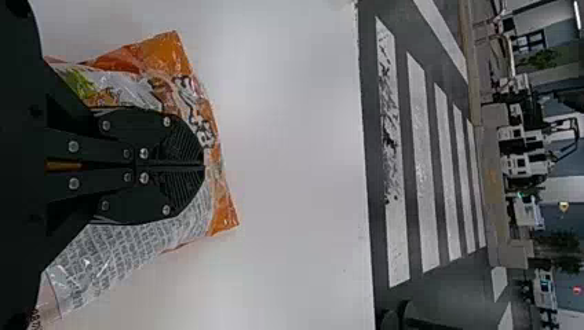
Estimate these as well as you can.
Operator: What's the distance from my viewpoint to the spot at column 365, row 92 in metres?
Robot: 2.28 m
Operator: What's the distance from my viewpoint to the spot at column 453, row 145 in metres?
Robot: 4.28 m
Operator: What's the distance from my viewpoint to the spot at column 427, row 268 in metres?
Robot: 2.88 m
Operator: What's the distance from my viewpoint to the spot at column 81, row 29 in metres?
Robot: 0.22 m
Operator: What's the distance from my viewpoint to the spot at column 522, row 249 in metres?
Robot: 5.27 m
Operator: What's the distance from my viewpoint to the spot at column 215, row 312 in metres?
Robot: 0.27 m
